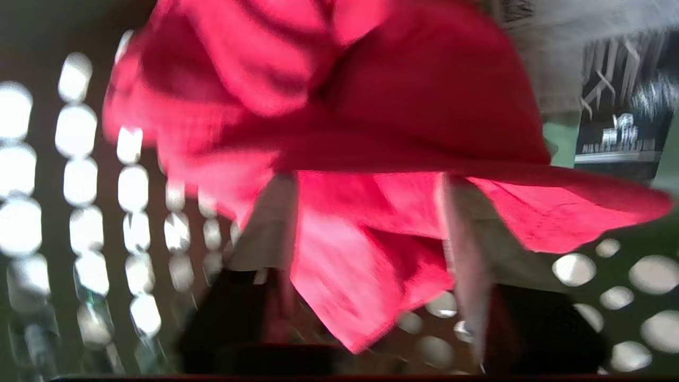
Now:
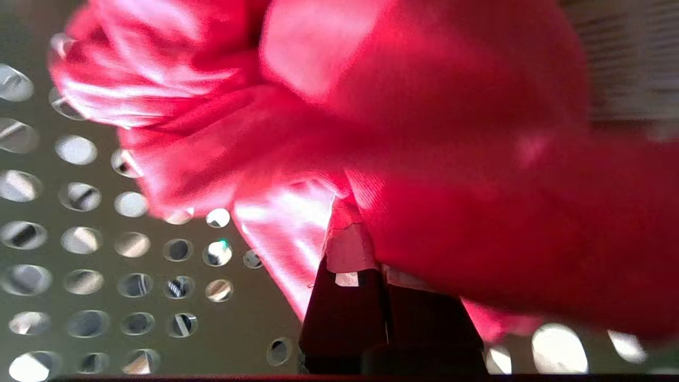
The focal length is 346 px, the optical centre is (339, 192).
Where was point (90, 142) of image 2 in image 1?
[95, 170]
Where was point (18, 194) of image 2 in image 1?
[16, 243]
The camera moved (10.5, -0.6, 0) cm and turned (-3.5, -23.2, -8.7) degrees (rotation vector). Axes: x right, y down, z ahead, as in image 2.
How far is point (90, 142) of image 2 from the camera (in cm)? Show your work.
Match in image 1: (95, 170)
Lens distortion: small
With the camera's turn undone = (95, 170) rotated by (3.5, 23.2, 8.7) degrees = (270, 132)
Shift in x = 270 - 90 = 180 px
Pixels from centre = 270 - 339 = -69 px
Depth = (focal length · move right - pixels from centre · move ahead) / shift = (346 · 10.5 - (-69) · 0) / 180 = (3633 - 0) / 180 = 3633 / 180 = 20.2 cm
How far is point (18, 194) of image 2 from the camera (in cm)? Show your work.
Match in image 1: (16, 243)
Lens distortion: small
With the camera's turn undone = (16, 243) rotated by (3.5, 23.2, 8.7) degrees = (213, 183)
Shift in x = 213 - 18 = 195 px
Pixels from centre = 213 - 339 = -126 px
Depth = (focal length · move right - pixels from centre · move ahead) / shift = (346 · 10.5 - (-126) · 0) / 195 = (3633 - 0) / 195 = 3633 / 195 = 18.6 cm
